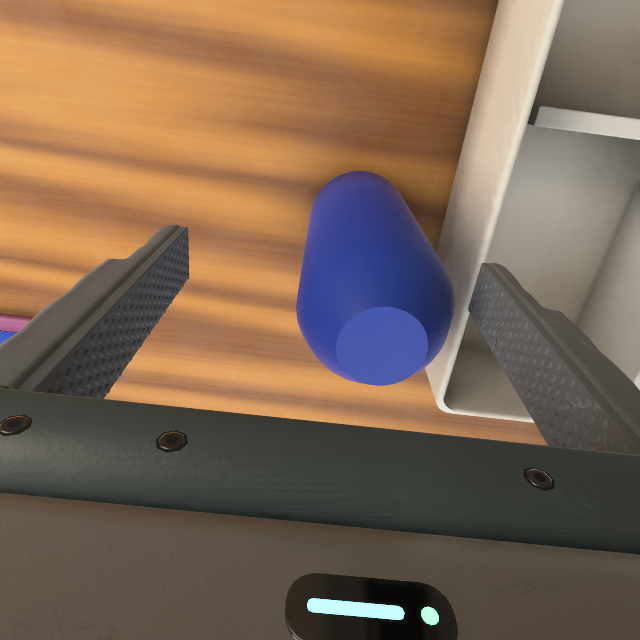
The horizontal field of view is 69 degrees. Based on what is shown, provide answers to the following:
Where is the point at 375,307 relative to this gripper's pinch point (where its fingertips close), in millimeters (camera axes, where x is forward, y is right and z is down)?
(-39, 14, 18)

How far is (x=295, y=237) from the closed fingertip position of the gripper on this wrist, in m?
0.143

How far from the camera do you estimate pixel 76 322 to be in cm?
11.8

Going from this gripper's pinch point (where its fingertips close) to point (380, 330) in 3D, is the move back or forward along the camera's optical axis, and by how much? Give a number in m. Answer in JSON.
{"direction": "back", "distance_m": 0.035}

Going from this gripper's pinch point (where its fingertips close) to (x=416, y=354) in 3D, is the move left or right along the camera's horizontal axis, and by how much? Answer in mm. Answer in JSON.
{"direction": "right", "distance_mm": 31}

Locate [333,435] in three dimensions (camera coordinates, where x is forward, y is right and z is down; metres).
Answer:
(0.077, 0.002, 0.019)

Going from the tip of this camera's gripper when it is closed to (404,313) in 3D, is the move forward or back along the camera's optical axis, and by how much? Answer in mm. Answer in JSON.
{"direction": "back", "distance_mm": 38}

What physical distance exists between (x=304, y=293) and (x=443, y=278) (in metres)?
0.058

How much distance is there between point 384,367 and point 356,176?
166mm

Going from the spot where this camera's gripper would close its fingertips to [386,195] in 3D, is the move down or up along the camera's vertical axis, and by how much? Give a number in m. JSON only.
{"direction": "up", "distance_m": 0.048}

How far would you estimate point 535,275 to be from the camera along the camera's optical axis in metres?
0.348

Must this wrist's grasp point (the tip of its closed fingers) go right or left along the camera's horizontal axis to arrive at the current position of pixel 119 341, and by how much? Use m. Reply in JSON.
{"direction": "left", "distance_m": 0.066}

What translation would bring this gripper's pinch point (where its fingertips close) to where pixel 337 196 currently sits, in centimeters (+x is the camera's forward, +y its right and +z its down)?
(6.0, 0.4, -4.9)

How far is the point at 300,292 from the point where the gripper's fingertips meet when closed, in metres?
0.020

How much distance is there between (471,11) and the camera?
27.6cm

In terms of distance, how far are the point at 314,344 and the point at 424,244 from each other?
63 millimetres

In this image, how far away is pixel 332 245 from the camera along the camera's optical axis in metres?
0.193

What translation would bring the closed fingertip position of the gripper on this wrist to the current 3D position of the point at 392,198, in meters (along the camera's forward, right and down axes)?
(0.051, 0.035, -0.046)

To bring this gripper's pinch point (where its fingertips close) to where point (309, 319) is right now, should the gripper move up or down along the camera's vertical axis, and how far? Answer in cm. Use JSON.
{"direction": "down", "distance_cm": 2.2}

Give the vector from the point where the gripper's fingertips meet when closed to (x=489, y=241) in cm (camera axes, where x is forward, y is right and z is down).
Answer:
(4.1, 8.5, -2.0)
